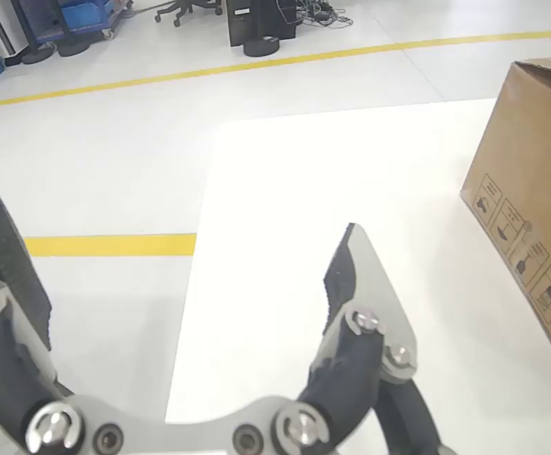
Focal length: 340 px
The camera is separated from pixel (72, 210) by 1.31 metres.
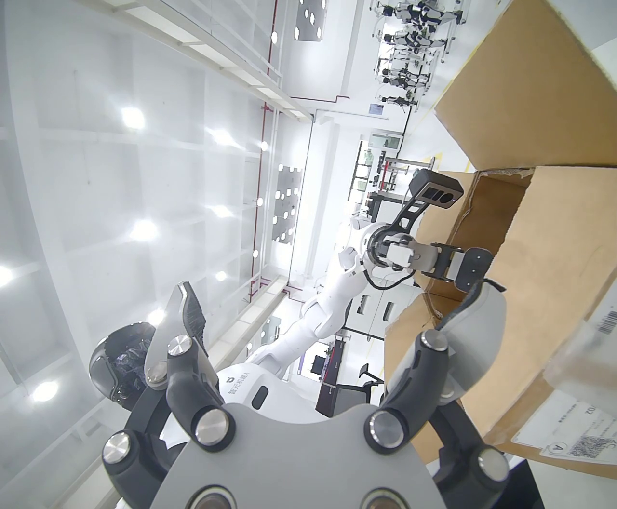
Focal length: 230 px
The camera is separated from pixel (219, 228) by 4.95 metres.
